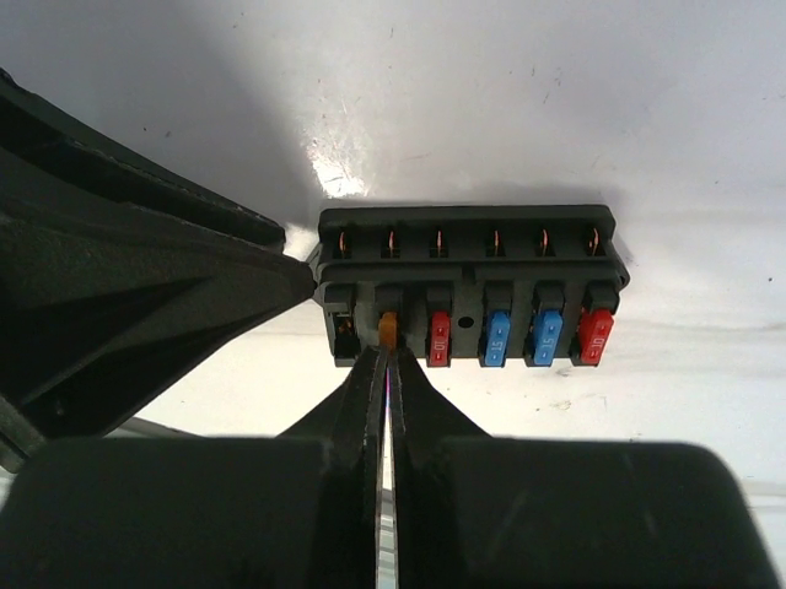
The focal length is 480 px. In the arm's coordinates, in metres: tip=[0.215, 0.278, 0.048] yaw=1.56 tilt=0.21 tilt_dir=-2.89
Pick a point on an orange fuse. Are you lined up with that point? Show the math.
Orange fuse: pixel (388, 330)
Spot straight below the gripper: (380, 336)
Error right in the picture ≈ 0.003 m
Error up in the picture ≈ 0.009 m
Picture right, in the arm's axes = (cos(yaw), sin(yaw)) = (cos(1.56), sin(1.56)) = (0.011, 1.000)
Picture up, in the arm's axes = (-sin(yaw), cos(yaw)) = (-1.000, 0.011)
Move = error right * picture right + error up * picture up = 0.003 * (0.011, 1.000) + 0.009 * (-1.000, 0.011) = (-0.009, 0.003) m
Target = tip + move = (0.215, 0.278) + (-0.009, 0.003) = (0.206, 0.281) m
Length of the move = sqrt((-0.009)^2 + 0.003^2) = 0.009 m
Lined up (within 0.02 m)? 0.009 < 0.02, so yes
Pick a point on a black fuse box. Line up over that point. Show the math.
Black fuse box: pixel (467, 264)
Spot straight below the gripper: (380, 336)
Error right in the picture ≈ 0.026 m
Error up in the picture ≈ 0.023 m
Picture right, in the arm's axes = (cos(yaw), sin(yaw)) = (cos(1.56), sin(1.56)) = (0.011, 1.000)
Picture up, in the arm's axes = (-sin(yaw), cos(yaw)) = (-1.000, 0.011)
Move = error right * picture right + error up * picture up = 0.026 * (0.011, 1.000) + 0.023 * (-1.000, 0.011) = (-0.023, 0.026) m
Target = tip + move = (0.215, 0.278) + (-0.023, 0.026) = (0.192, 0.304) m
Length of the move = sqrt((-0.023)^2 + 0.026^2) = 0.035 m
Lined up to begin with (within 0.02 m)? 0.035 >= 0.02, so no
